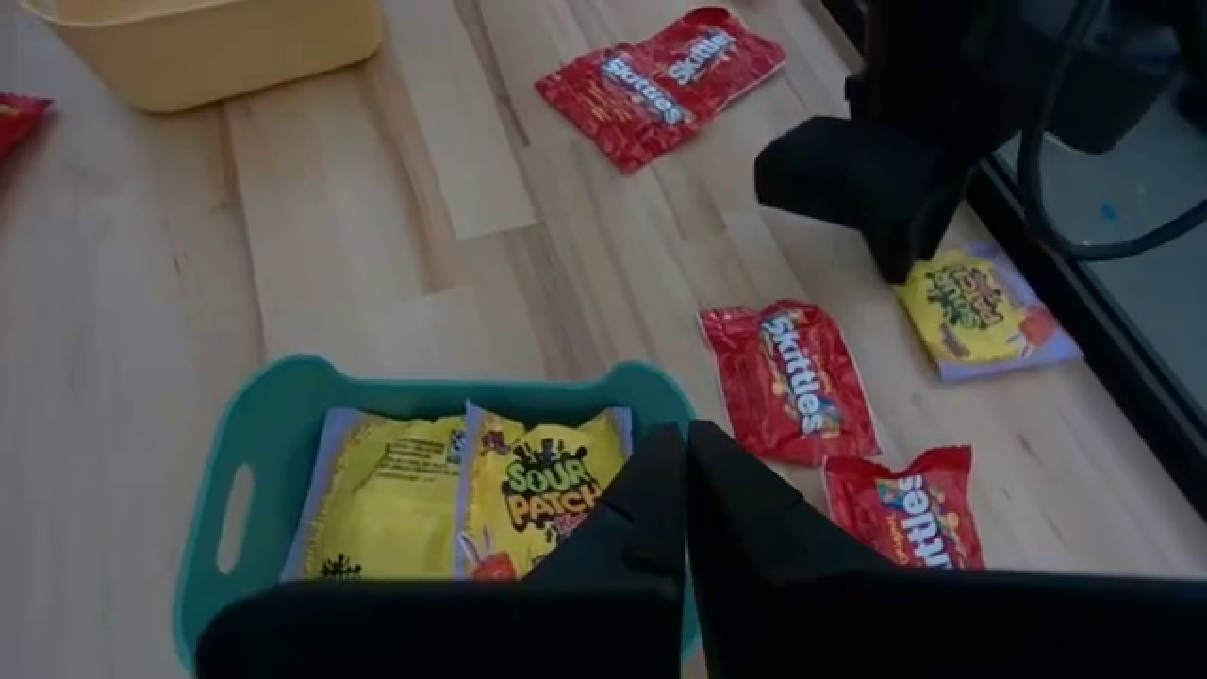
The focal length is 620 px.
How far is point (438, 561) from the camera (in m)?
0.202
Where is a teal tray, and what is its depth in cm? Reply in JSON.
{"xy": [266, 442], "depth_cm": 20.9}
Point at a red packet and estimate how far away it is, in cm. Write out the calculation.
Position in the image: (785, 364)
Edge pixels: (768, 308), (814, 464)
Size in the image = √((814 - 768)² + (464 - 308)²) = 163 px
True size ≈ 7.5 cm
Distance = focal length · true size / size in the image = 620 · 7.5 / 163 = 28.5 cm
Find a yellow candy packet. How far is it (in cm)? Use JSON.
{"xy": [538, 472], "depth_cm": 21.7}
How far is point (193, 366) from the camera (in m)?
0.257
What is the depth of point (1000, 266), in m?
0.339
